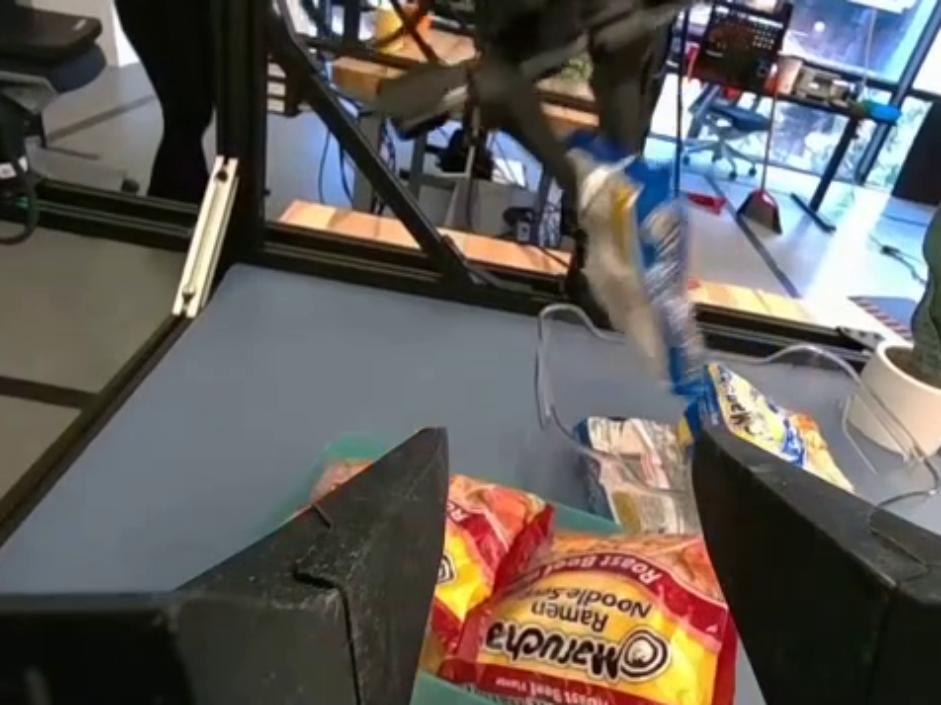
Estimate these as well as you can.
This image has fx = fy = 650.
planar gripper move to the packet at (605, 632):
right: 22 millimeters and down: 138 millimeters
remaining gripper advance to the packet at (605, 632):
106 millimeters
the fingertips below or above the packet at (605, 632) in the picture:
above
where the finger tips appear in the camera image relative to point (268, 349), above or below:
below
